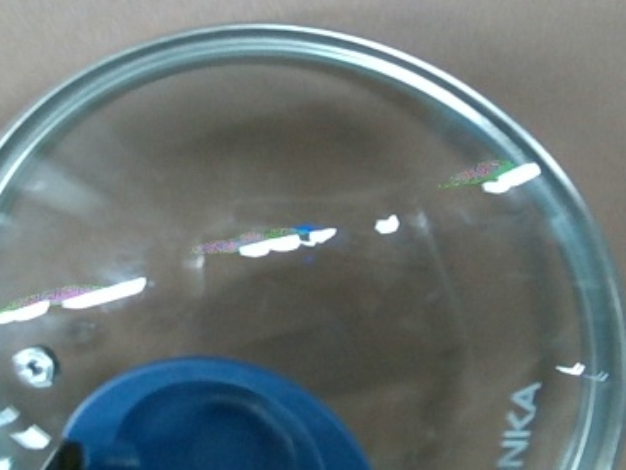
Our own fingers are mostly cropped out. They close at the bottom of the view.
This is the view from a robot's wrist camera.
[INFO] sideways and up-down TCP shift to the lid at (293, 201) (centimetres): right 2.0, up 6.5
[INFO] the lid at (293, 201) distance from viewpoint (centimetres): 15.6
